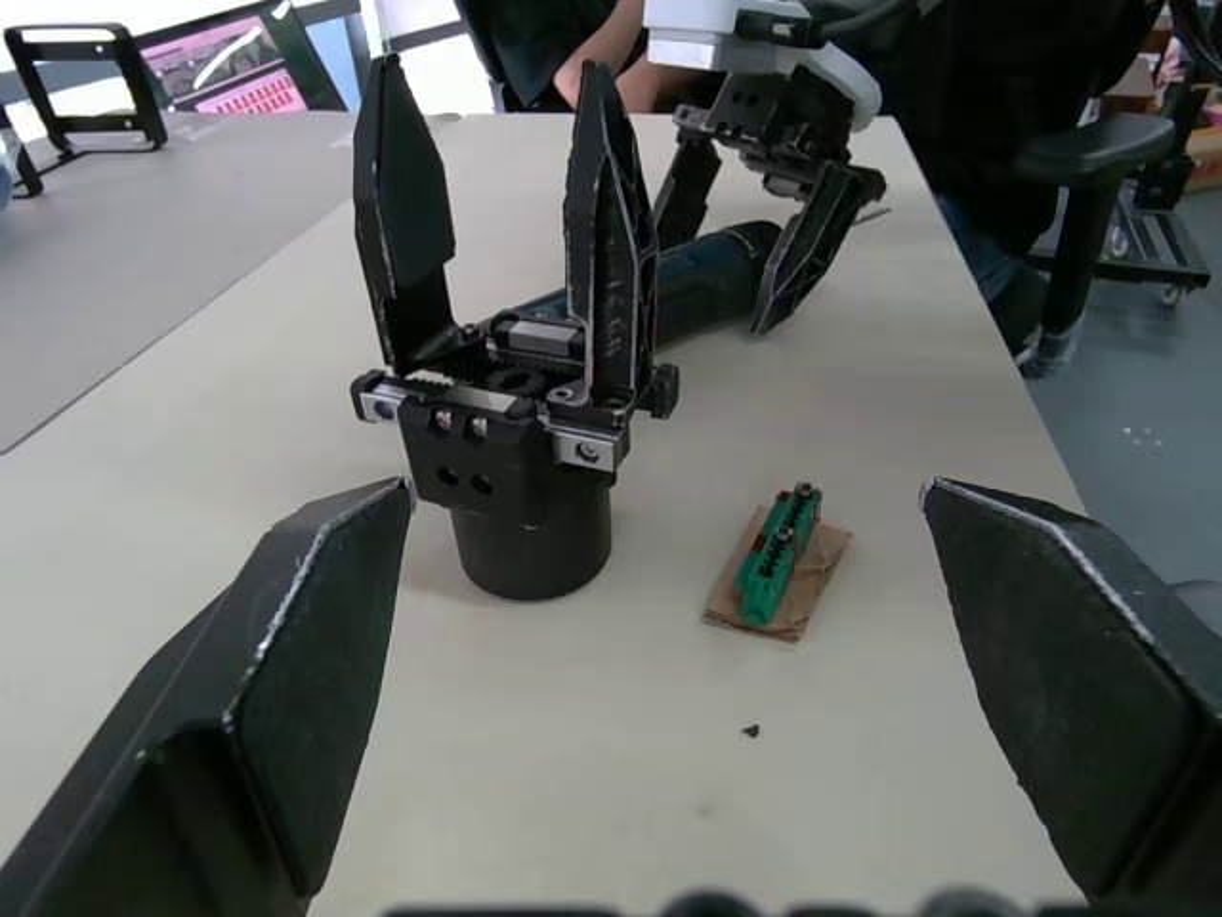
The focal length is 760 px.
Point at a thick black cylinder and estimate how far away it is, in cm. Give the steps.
Position in the image: (516, 562)
Edges: (460, 561), (609, 537)
Apparent span = √((609 - 460)² + (561 - 537)²) = 151 px
True span ≈ 4.3 cm
Distance from the camera = focal length × true span / apparent span = 760 × 4.3 / 151 = 21.6 cm
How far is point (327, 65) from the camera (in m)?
1.223
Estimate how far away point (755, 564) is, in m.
0.205
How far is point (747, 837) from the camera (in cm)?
15.9
